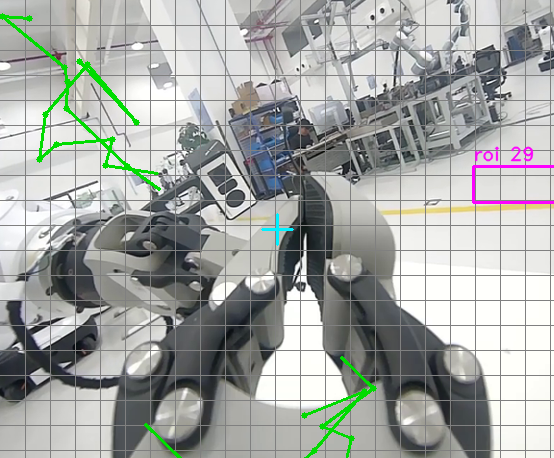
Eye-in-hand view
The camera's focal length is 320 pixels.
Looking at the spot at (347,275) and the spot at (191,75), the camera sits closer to the spot at (347,275).
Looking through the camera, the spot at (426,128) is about 3.94 m away.
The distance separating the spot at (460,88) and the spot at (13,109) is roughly 8.01 m.
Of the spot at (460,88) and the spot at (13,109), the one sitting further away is the spot at (13,109).
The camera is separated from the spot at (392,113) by 4.03 m.
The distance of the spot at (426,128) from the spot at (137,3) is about 5.70 m.
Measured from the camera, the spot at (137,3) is 5.68 m away.
